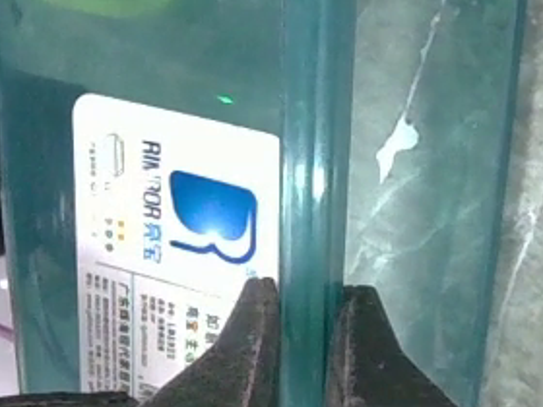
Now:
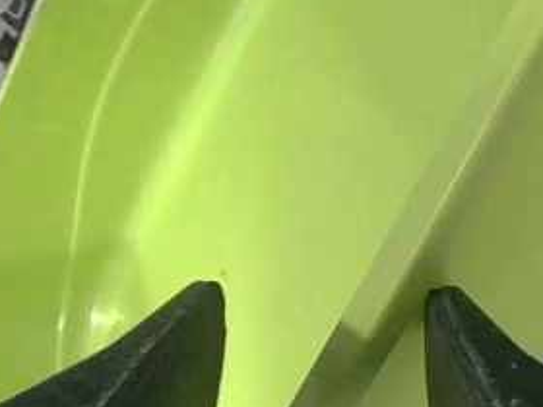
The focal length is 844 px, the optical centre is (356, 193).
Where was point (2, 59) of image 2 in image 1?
out of view
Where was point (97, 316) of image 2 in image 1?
out of view
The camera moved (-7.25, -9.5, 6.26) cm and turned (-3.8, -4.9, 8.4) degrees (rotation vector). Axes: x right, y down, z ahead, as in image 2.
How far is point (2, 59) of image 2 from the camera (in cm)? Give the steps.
Match in image 1: out of view, so can't triangulate
Depth by eye ~ 57.9 cm
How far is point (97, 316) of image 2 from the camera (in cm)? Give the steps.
Match in image 1: out of view, so can't triangulate
Depth by eye ~ 32.0 cm
